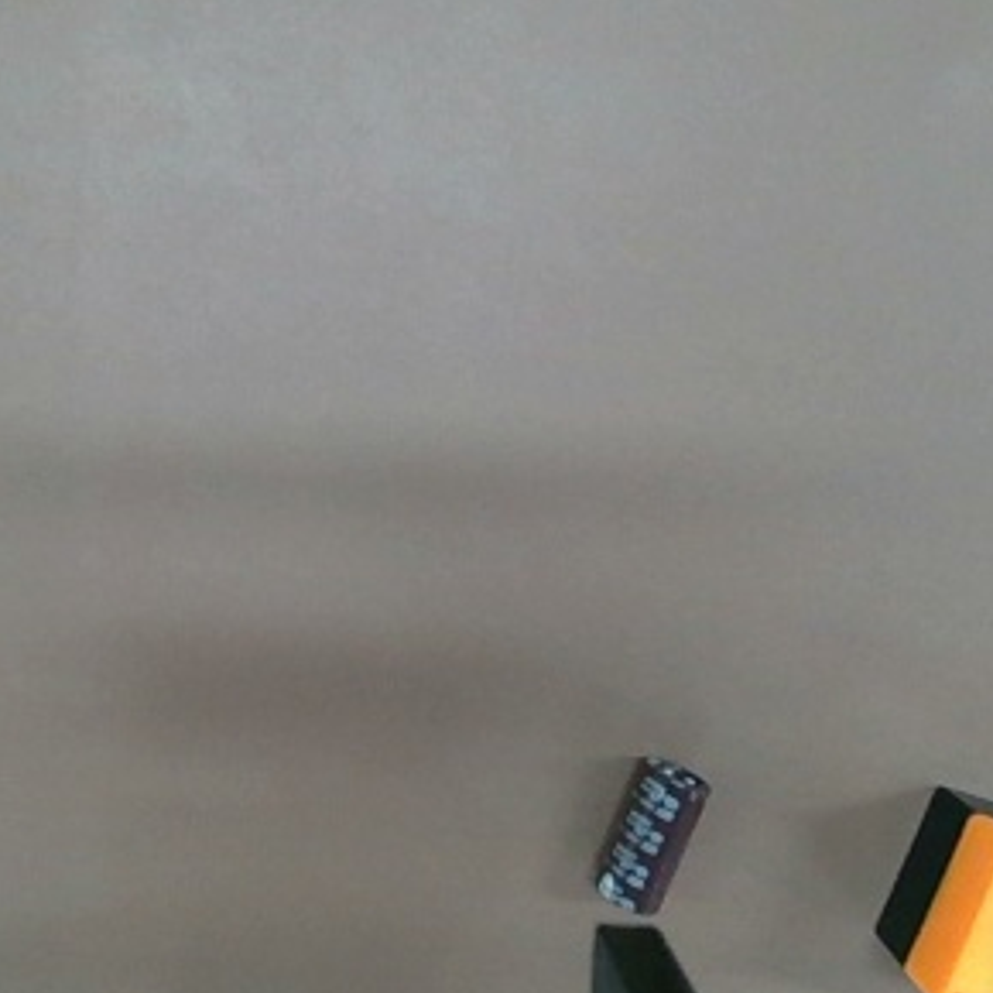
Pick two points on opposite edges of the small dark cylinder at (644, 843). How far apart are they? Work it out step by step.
True size ≈ 6.6 cm
Edges: (618, 907), (678, 765)
Size in the image = √((678 − 618)² + (907 − 765)²) = 154 px
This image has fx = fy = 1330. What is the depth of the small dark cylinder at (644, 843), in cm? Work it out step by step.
Depth = focal length × true size / size in the image = 1330 × 6.6 / 154 = 57.0 cm
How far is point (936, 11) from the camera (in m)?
0.531
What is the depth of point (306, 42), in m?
0.535
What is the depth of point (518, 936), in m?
0.593
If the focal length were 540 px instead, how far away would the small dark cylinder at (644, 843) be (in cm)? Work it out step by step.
Depth = focal length × true size / size in the image = 540 × 6.6 / 154 = 23.1 cm
